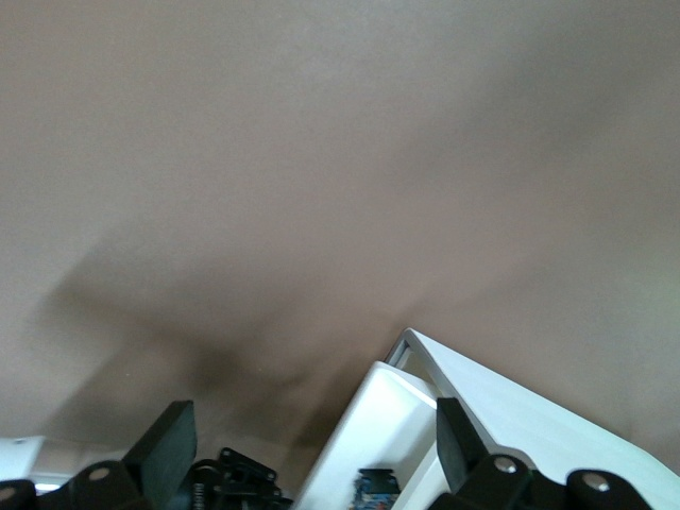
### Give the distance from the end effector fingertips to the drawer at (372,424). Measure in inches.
8.8 inches.

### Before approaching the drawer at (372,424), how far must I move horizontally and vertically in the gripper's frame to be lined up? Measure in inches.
1.5 inches right, 4.4 inches down.

